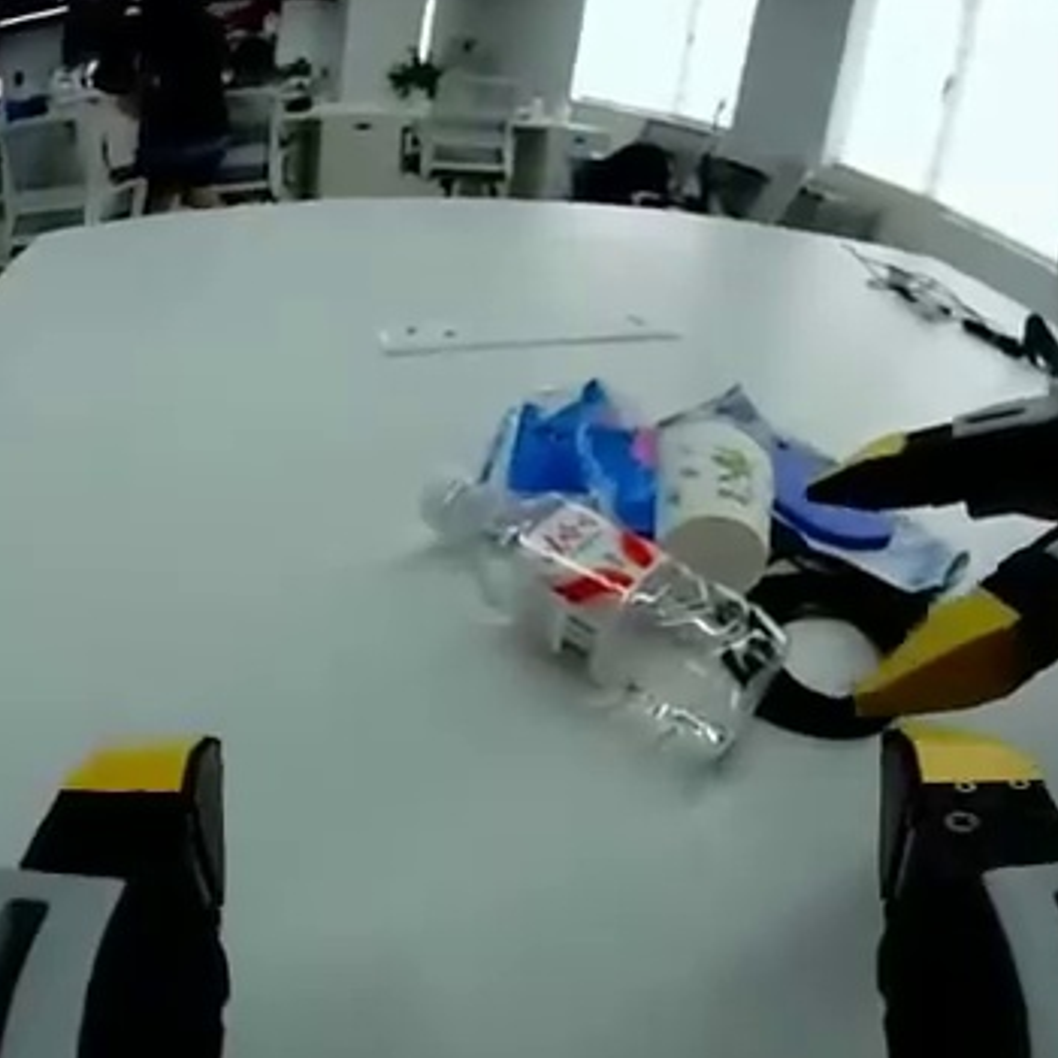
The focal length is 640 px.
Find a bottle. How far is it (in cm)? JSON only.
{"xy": [639, 615], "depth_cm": 23.7}
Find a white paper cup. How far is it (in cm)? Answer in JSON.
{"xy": [714, 473], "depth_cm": 30.0}
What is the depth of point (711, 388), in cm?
52.6
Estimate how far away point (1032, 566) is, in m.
0.13
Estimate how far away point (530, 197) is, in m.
3.22
